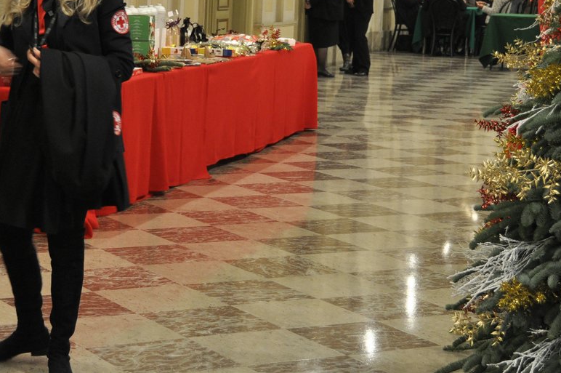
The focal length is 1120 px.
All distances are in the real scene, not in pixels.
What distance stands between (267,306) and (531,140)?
1.53 metres

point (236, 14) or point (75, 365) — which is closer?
point (75, 365)

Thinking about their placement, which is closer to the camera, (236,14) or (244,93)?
(244,93)

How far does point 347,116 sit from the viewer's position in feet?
36.7

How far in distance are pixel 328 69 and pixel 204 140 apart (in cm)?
883

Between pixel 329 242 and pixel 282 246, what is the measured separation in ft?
0.93

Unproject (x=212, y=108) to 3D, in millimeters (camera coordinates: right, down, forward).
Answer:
(-464, -531, 7632)

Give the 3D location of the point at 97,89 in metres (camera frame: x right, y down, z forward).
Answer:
(-0.56, -0.30, 3.39)

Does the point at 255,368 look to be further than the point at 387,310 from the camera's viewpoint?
No

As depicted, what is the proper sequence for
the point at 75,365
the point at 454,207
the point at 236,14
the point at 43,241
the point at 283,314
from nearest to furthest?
the point at 75,365 → the point at 283,314 → the point at 43,241 → the point at 454,207 → the point at 236,14

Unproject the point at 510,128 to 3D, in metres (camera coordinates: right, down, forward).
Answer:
(0.73, -0.19, 3.66)

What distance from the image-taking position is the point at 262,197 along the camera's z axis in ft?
23.0

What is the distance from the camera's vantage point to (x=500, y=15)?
58.9 feet

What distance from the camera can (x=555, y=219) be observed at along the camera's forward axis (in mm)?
3464

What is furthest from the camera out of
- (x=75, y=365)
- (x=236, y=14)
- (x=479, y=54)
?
(x=479, y=54)

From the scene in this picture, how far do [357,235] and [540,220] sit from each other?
2.67 meters

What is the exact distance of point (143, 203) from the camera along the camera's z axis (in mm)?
6581

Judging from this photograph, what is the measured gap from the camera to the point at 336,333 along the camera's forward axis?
4.37 metres

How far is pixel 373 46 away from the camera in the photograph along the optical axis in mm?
20314

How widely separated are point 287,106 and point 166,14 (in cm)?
157

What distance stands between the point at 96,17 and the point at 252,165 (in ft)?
15.5

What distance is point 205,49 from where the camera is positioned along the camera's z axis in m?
8.07

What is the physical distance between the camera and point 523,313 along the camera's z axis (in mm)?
3551
